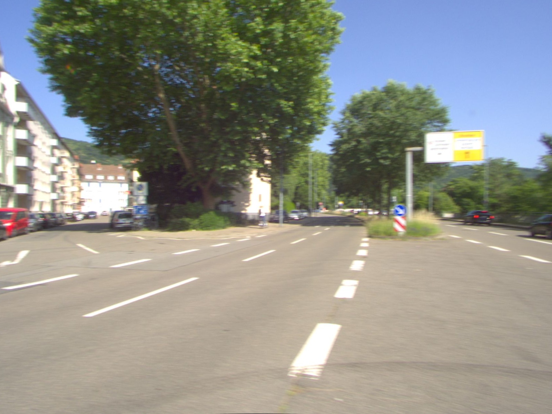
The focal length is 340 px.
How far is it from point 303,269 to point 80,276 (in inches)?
215

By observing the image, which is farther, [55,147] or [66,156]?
[66,156]

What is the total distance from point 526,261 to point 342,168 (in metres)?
23.2

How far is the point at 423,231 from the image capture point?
18030 mm

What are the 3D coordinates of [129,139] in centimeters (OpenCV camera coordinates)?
(-1139, -501, 2575)

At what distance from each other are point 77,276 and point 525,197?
47.0 metres

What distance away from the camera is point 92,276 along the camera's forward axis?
7.74 meters

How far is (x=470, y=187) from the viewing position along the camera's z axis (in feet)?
185

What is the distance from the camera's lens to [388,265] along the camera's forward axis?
370 inches

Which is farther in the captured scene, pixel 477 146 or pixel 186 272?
pixel 477 146

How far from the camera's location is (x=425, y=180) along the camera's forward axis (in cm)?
3384

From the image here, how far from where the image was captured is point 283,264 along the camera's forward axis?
9.55m

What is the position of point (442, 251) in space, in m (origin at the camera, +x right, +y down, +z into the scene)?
(6.22, 1.60, 13.06)

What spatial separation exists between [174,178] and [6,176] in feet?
54.2

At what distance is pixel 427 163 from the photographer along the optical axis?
96.7ft

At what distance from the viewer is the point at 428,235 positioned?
1790 cm

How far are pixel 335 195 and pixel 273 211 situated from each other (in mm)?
30735

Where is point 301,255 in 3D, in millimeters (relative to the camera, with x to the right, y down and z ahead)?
(843, 1592, 11515)

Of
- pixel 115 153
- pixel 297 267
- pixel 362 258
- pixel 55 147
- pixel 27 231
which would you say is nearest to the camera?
pixel 297 267

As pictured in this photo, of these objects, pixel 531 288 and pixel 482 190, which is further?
pixel 482 190

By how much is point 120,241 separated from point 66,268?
326 inches

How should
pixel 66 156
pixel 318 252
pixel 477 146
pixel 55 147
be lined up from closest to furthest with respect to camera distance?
pixel 318 252
pixel 477 146
pixel 55 147
pixel 66 156

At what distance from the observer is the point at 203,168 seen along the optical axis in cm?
2518
